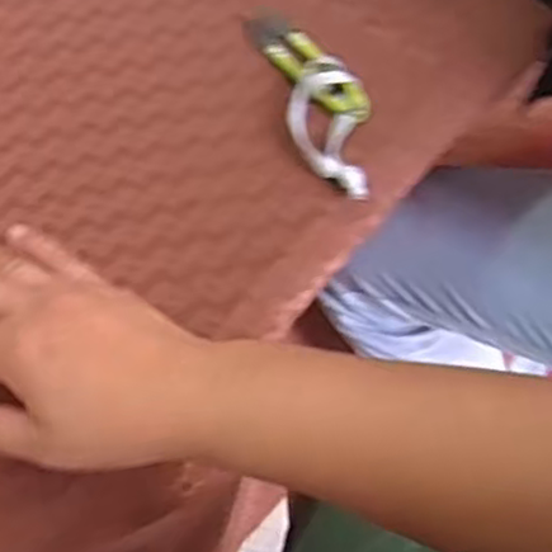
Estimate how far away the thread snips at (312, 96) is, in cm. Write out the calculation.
Edge pixels: (283, 21), (354, 199)
Physical size ≈ 10.6 cm
Size in pixels = sqrt((354 - 283)^2 + (199 - 21)^2) = 192 px
Focal length ≈ 870 px
Depth = focal length * physical size / size in pixels = 870 * 10.6 / 192 = 48.0 cm
